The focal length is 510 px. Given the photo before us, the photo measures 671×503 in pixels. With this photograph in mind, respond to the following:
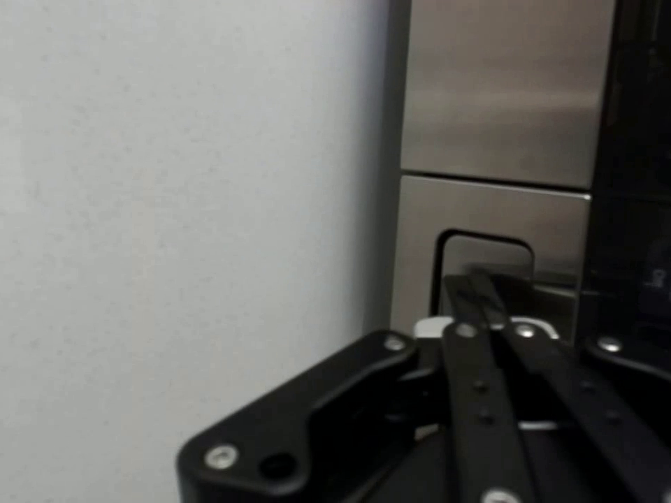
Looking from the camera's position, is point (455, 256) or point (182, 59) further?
point (455, 256)

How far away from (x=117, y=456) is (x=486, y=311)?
0.10 m

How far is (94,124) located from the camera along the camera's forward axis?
11.5 centimetres

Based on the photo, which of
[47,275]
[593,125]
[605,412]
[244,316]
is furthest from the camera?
[244,316]

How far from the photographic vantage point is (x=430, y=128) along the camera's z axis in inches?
6.60

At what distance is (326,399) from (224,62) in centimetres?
9.3

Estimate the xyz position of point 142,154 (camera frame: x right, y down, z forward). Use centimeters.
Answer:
(-4.5, -2.3, 12.5)

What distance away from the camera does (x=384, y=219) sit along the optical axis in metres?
0.20

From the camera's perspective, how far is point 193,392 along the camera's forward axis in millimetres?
149

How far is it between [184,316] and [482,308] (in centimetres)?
8.1

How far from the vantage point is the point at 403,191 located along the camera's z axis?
7.01 inches

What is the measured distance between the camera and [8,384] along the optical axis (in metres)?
0.11

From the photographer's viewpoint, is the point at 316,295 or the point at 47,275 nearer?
the point at 47,275

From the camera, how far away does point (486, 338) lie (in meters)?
0.12

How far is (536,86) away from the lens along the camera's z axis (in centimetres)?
14.5

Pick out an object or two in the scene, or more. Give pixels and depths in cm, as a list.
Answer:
- silver rounded button [485,252]: 16.2 cm

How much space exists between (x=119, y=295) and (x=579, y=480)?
105 mm

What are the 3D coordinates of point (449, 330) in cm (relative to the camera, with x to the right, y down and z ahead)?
(2.8, 2.0, 12.6)
